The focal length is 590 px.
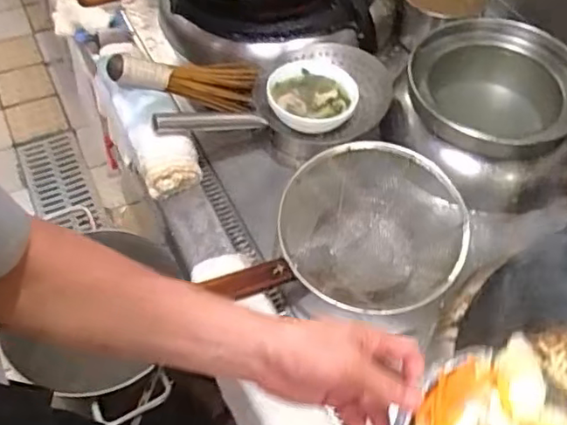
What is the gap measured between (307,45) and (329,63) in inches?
2.58

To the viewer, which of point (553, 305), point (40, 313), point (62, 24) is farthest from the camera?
point (62, 24)

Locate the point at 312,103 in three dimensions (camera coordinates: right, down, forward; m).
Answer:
(0.054, -0.202, 1.084)

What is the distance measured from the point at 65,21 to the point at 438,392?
3.236 ft

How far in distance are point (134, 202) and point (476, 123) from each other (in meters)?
1.175

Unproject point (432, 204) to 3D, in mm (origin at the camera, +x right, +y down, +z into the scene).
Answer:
(260, -14, 1016)

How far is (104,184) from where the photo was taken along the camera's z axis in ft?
6.482

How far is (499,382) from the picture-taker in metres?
0.500

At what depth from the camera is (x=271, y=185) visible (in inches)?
44.86

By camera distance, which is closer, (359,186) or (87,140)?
(359,186)

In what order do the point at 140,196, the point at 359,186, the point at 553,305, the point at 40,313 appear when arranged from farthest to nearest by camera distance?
the point at 140,196 → the point at 359,186 → the point at 553,305 → the point at 40,313

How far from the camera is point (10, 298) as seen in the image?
0.452m

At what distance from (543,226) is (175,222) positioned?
0.602 meters

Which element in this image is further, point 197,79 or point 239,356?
point 197,79

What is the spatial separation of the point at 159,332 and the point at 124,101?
64.9 cm

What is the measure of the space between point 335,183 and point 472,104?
1.017ft

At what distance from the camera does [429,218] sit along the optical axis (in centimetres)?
99.7

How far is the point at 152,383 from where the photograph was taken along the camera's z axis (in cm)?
94.0

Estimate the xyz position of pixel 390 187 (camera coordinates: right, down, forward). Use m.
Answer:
(0.186, -0.044, 1.011)

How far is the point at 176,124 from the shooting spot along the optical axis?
3.172 ft

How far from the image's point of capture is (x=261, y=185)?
1.141 metres

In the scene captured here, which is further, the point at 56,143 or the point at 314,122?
the point at 56,143

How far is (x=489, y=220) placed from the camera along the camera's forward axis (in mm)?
1015
